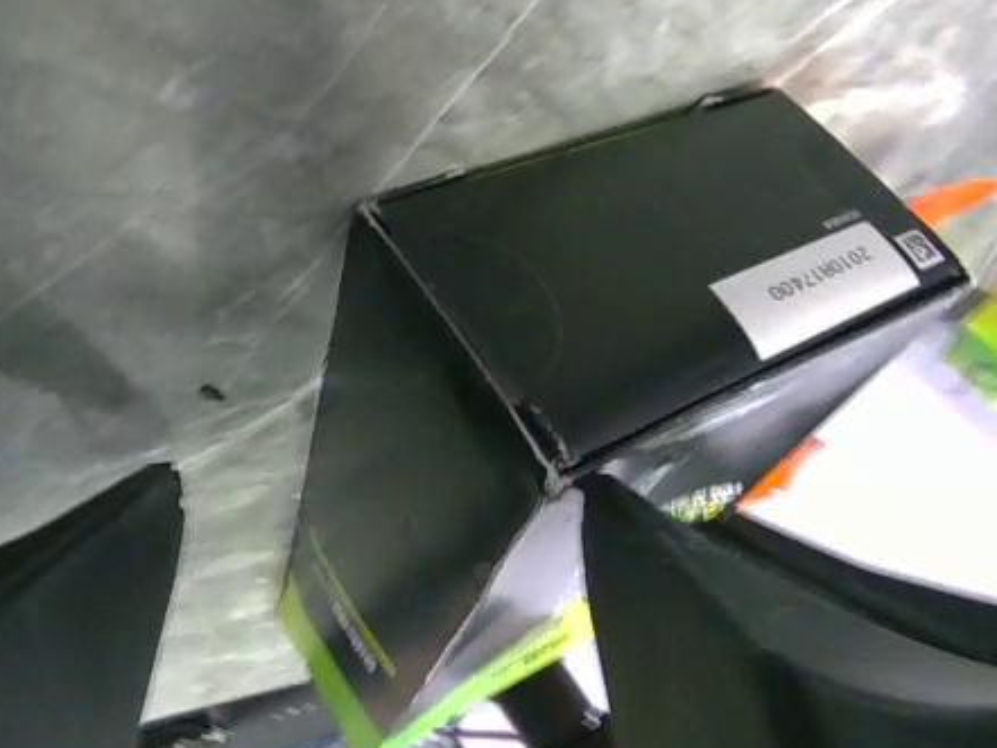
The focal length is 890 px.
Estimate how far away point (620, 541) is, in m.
0.122
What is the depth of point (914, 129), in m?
0.252
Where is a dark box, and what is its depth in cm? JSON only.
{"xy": [640, 303], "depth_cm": 13.4}
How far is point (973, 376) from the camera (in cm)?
60.3
